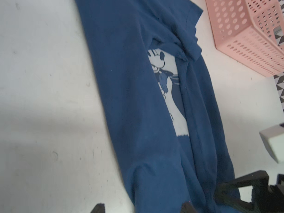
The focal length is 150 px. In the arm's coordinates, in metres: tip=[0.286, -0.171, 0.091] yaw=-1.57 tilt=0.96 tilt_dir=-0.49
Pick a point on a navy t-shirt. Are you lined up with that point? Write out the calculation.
Navy t-shirt: at (128, 65)
Going straight down, the gripper lands at: (89, 191)
Offset right in the image ≈ 0.030 m
Offset up in the image ≈ 0.138 m
Image right, in the arm's axes = (cos(yaw), sin(yaw)) = (cos(-1.57), sin(-1.57)) = (0.001, -1.000)
Image up, in the arm's axes = (-sin(yaw), cos(yaw)) = (1.000, 0.001)
Move = offset right · image right + offset up · image up = 0.030 · (0.001, -1.000) + 0.138 · (1.000, 0.001) = (0.138, -0.030) m
Goal = tip + move = (0.286, -0.171) + (0.138, -0.030) = (0.424, -0.201) m
Distance to move = √(0.138² + (-0.030)²) = 0.141 m
Lined up (within 0.02 m)? 0.141 ≥ 0.02, so no
